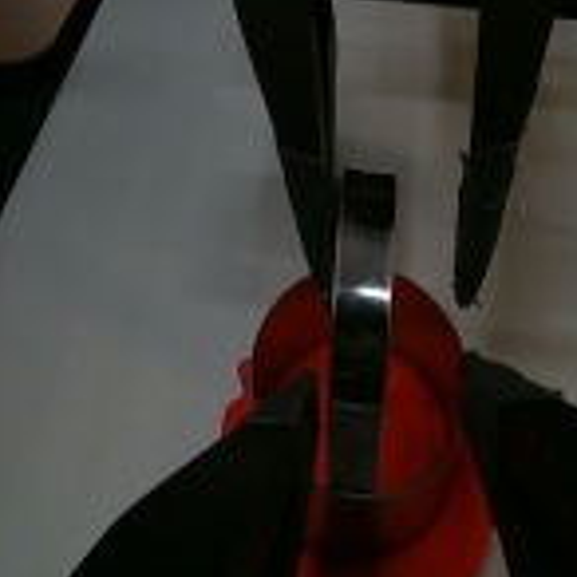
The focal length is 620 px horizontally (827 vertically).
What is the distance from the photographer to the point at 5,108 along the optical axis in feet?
0.818

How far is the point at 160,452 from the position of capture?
0.574 ft

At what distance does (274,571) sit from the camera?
11.4 centimetres

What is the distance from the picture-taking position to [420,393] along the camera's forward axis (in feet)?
0.561

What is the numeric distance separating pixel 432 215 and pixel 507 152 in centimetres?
6.4

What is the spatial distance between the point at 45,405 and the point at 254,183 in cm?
8.7

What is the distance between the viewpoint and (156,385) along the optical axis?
0.185 meters

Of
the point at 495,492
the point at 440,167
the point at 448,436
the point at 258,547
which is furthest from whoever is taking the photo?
the point at 440,167

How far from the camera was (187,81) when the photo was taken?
25.4 centimetres

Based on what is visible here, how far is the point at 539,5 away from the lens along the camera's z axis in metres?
0.140

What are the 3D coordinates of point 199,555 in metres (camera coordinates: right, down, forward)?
(-0.011, 0.026, 0.082)

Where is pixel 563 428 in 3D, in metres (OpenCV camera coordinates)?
(0.048, 0.018, 0.102)

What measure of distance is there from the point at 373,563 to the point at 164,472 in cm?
6.0

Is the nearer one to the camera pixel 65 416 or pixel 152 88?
pixel 65 416

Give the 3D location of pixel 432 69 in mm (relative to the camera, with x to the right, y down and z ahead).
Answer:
(61, -69, 255)

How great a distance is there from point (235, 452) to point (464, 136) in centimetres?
16.1

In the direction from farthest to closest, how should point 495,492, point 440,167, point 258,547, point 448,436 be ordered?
1. point 440,167
2. point 448,436
3. point 495,492
4. point 258,547

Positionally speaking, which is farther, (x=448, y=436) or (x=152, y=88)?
(x=152, y=88)

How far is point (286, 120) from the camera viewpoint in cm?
16.3

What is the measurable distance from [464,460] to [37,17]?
0.733ft

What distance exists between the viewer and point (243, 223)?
0.216 m

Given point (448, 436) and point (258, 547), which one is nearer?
point (258, 547)

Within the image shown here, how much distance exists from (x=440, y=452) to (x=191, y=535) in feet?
0.302
